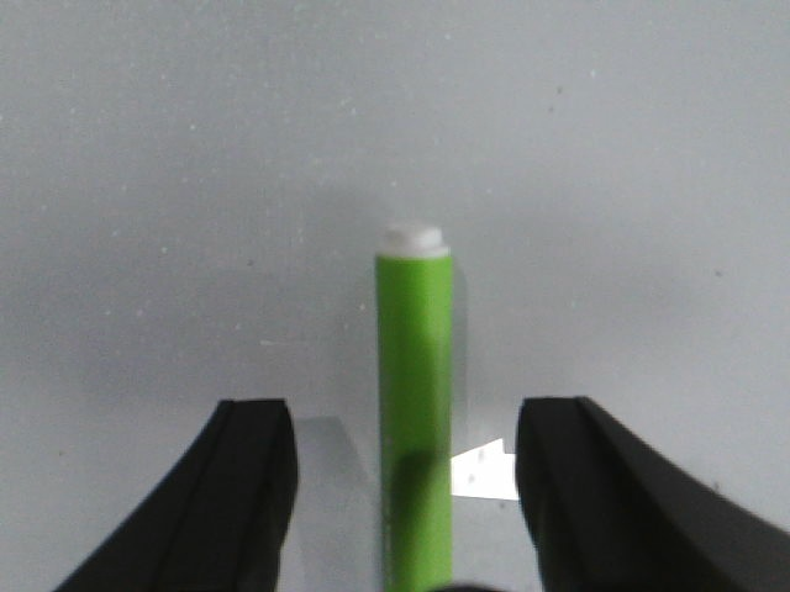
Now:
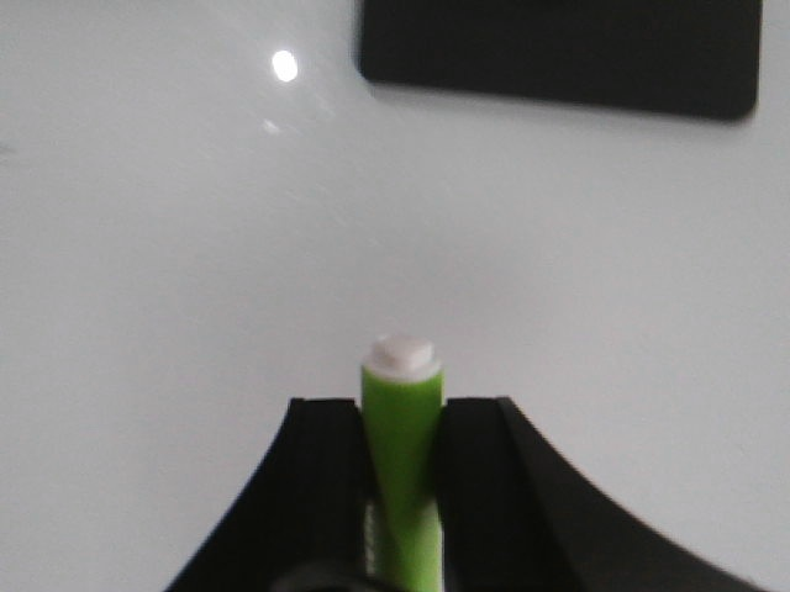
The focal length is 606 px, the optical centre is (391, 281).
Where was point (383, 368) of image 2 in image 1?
moved
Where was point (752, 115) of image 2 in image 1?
out of view
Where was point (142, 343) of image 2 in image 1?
out of view
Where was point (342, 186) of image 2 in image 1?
out of view
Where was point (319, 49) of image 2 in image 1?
out of view
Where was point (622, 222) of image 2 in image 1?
out of view
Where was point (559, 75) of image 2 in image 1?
out of view
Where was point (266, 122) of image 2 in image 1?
out of view
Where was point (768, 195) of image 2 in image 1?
out of view
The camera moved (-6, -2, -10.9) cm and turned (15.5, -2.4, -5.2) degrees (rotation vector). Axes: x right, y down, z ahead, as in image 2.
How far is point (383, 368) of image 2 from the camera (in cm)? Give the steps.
Match in image 1: it moved, so can't triangulate
Depth by eye: about 10.4 cm
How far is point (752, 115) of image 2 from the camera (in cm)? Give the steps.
Match in image 1: out of view, so can't triangulate
Depth by eye: about 24.9 cm
